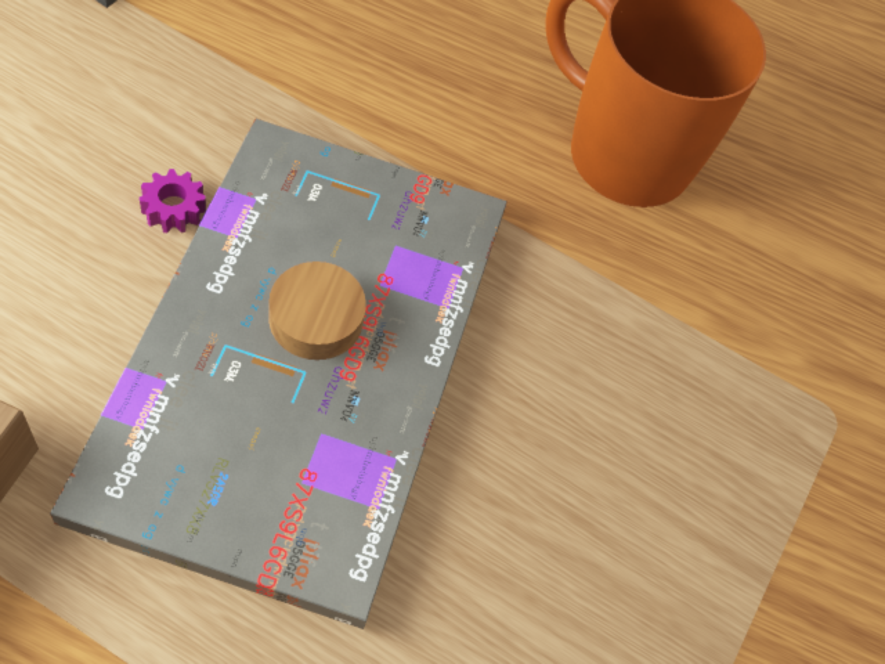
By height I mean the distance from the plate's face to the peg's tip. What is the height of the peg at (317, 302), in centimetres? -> 1.5 centimetres
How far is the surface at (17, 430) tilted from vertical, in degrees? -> 1°
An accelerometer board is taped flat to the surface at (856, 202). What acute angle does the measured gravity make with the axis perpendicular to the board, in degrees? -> 0°
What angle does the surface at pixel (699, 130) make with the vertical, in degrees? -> 1°
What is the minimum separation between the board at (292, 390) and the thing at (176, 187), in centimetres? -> 0.4 centimetres
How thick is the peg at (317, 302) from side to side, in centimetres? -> 4.2 centimetres
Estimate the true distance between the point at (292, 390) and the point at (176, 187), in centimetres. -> 12.3 centimetres
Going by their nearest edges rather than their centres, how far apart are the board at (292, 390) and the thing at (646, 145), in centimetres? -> 5.0 centimetres
